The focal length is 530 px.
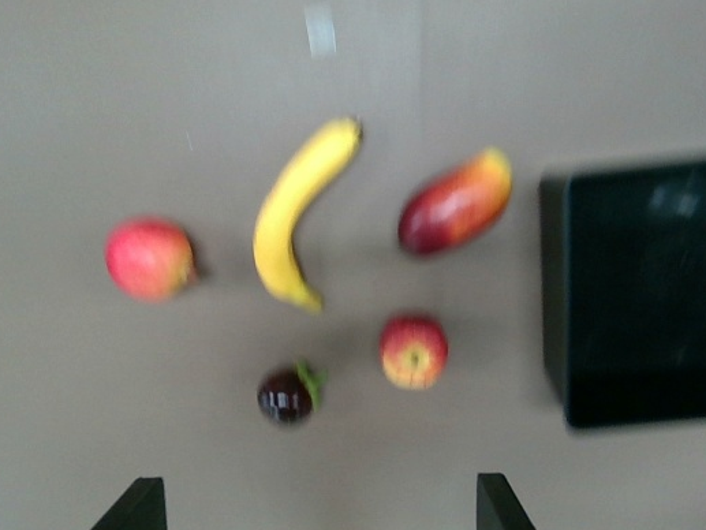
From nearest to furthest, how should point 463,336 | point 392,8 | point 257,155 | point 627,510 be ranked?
point 392,8 < point 257,155 < point 463,336 < point 627,510

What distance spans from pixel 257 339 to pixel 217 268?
87 mm

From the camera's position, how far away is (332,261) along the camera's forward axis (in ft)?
1.795

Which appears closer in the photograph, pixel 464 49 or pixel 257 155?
pixel 464 49

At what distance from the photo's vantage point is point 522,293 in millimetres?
549

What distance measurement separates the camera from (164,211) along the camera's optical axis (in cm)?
53.9

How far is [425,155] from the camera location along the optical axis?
0.517m

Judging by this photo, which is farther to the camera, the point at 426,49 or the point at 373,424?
the point at 373,424

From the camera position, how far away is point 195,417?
0.598 metres

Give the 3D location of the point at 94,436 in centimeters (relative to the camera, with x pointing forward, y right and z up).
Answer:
(60.9, -30.2, -20.0)

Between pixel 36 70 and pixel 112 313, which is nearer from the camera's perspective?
pixel 36 70

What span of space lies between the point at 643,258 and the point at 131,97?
1.742 feet

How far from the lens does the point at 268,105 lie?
51.0 cm

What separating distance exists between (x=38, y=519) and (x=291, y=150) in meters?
0.554

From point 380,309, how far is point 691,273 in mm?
322

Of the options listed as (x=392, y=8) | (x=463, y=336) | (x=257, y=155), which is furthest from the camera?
(x=463, y=336)

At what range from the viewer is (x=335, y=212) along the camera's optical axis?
534 mm

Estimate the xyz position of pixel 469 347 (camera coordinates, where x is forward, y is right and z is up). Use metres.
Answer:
(0.566, 0.125, -0.089)

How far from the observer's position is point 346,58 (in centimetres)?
49.7

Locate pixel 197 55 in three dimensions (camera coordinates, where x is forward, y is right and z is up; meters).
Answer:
(0.501, -0.145, 0.195)

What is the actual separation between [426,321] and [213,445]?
292mm

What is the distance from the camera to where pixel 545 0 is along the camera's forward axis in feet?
1.568

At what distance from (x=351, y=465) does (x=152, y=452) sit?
0.235 m
